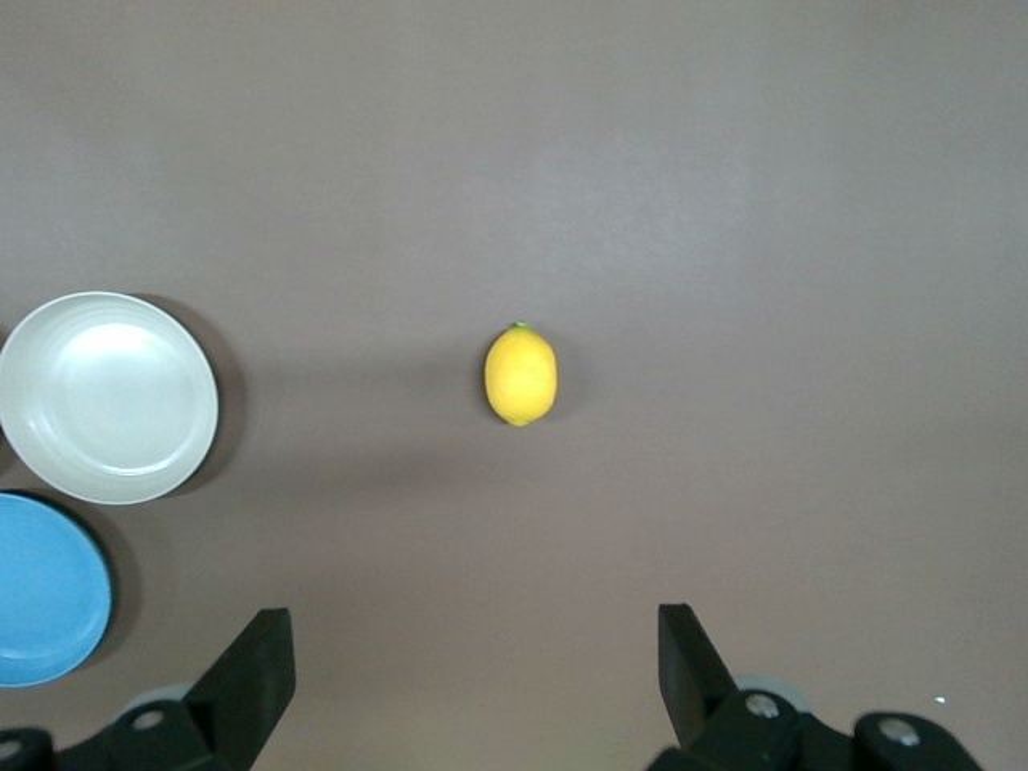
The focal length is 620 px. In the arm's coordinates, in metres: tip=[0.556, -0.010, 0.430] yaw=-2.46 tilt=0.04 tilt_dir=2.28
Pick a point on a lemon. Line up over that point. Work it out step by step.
Lemon: at (522, 360)
Where the gripper would land: (500, 391)
Error right in the image ≈ 0.020 m
Error up in the image ≈ 0.026 m
Image right, in the arm's axes = (cos(yaw), sin(yaw)) = (cos(-2.46), sin(-2.46)) = (-0.777, -0.630)
Image up, in the arm's axes = (-sin(yaw), cos(yaw)) = (0.630, -0.777)
Move = error right × image right + error up × image up = 0.020 × (-0.777, -0.630) + 0.026 × (0.630, -0.777) = (0.001, -0.033) m
Goal = tip + move = (0.556, -0.010) + (0.001, -0.033) = (0.557, -0.043) m
Length of the move = √(0.001² + (-0.033)²) = 0.033 m
Lined up before moving (within 0.02 m)? 0.033 ≥ 0.02, so no
